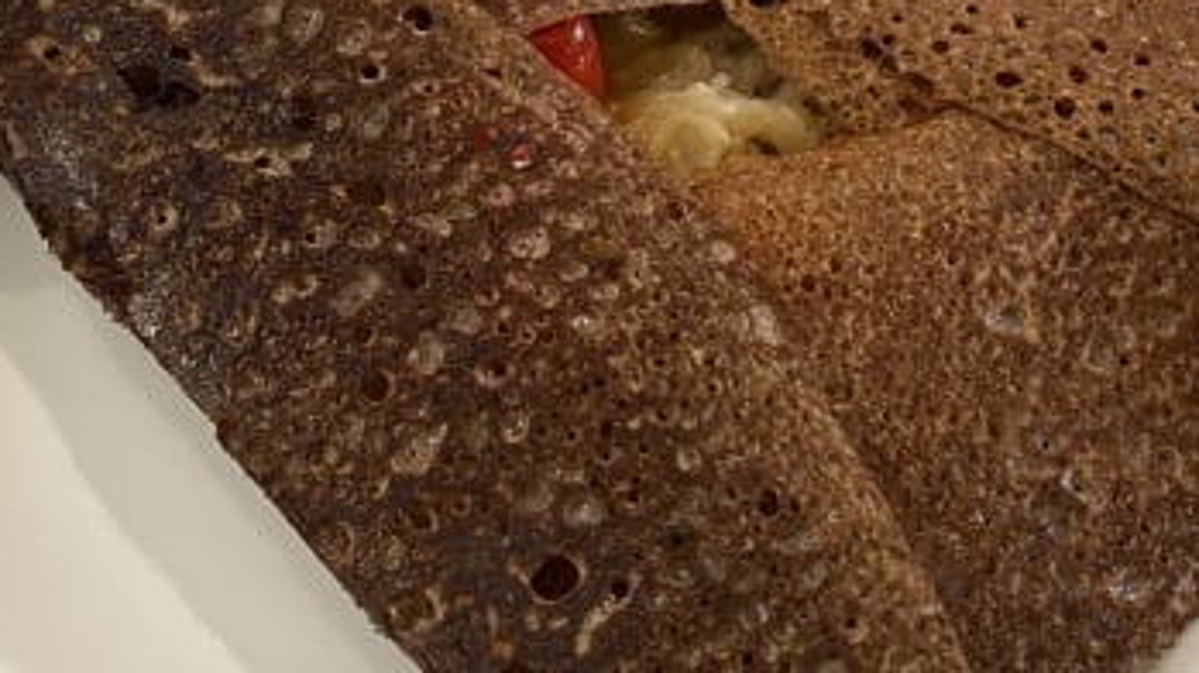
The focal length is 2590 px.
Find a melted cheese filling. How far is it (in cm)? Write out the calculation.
Location: (699, 90)
Opposite edges: (599, 42), (812, 145)
Size in the image = √((812 − 599)² + (145 − 42)²) = 237 px
Physical size ≈ 3.6 cm
Depth = focal length × physical size / size in the image = 2590 × 3.6 / 237 = 39.3 cm
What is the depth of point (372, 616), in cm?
32.0
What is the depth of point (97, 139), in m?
0.350
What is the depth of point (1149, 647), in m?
0.321
